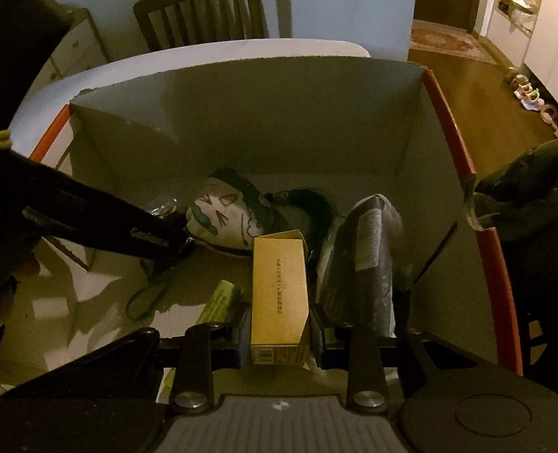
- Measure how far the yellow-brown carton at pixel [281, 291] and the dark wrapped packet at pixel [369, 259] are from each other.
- Roughly 45 mm in a straight line.
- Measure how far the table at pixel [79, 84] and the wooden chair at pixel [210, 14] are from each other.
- Roughly 634 mm in a straight line.
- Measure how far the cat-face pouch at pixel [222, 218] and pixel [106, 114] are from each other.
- Roughly 133 mm in a straight line.
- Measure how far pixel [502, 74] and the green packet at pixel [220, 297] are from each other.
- Roughly 2445 mm in a straight line.
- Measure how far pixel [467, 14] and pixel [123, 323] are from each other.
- Roughly 3015 mm in a straight line.
